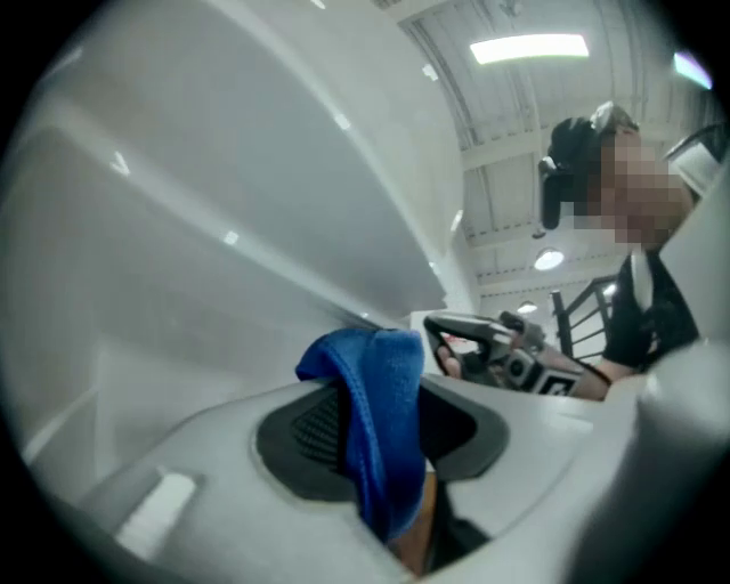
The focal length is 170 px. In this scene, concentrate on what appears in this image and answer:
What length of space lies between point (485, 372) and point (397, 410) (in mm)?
137

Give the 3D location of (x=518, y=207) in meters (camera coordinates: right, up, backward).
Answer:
(2.731, 1.550, -2.430)

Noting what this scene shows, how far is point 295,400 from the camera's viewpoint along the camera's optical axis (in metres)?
0.07

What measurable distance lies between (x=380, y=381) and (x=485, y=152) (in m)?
2.92

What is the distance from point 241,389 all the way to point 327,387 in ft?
0.58

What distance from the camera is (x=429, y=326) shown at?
19.1 centimetres

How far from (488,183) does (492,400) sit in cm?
333.5

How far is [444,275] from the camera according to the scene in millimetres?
1441

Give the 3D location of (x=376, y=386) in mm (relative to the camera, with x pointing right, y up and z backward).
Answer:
(3, -54, -89)

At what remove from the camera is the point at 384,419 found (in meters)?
0.08

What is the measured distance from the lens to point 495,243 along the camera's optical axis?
3.06m

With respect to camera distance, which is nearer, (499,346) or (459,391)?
(459,391)

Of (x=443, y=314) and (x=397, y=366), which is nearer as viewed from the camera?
(x=397, y=366)

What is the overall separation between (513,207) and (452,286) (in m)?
2.48

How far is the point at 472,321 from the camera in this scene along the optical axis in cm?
18.1

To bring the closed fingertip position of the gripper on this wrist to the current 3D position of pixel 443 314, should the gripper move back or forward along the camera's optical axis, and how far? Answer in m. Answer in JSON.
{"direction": "forward", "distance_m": 0.080}

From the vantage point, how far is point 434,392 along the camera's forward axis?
0.08 meters

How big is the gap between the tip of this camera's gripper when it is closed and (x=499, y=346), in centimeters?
15.0

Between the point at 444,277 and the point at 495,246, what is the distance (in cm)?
279.0

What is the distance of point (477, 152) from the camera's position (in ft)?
5.67

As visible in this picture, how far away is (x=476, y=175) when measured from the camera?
2.12 m

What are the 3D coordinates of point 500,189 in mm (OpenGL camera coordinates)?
(2160, 1687, -2243)

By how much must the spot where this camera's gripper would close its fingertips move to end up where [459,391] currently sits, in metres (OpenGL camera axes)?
(0.037, 0.002, 0.035)
